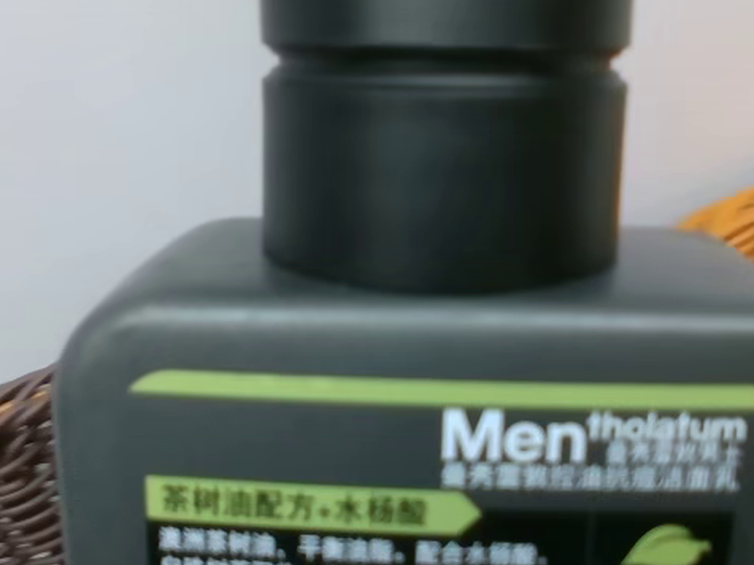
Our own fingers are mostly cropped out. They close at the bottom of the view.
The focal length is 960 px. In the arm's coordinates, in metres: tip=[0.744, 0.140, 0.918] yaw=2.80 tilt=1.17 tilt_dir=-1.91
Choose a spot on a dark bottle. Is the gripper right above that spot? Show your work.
Dark bottle: at (443, 467)
Where the gripper would land: (414, 562)
Offset right in the image ≈ 0.001 m
Offset up in the image ≈ -0.021 m, ignoring height (the point only appears above the landing spot because of the viewpoint)
Image right, in the arm's axes = (cos(yaw), sin(yaw)) = (cos(2.80), sin(2.80)) = (-0.942, 0.335)
Image up, in the arm's axes = (-sin(yaw), cos(yaw)) = (-0.335, -0.942)
Move = offset right * image right + offset up * image up = 0.001 * (-0.942, 0.335) + (-0.021) * (-0.335, -0.942) = (0.006, 0.020) m
Target = tip + move = (0.744, 0.140) + (0.006, 0.020) = (0.750, 0.160) m
Distance to move = sqrt(0.006^2 + 0.020^2) = 0.021 m
Lined up (within 0.02 m)? 0.021 >= 0.02, so no
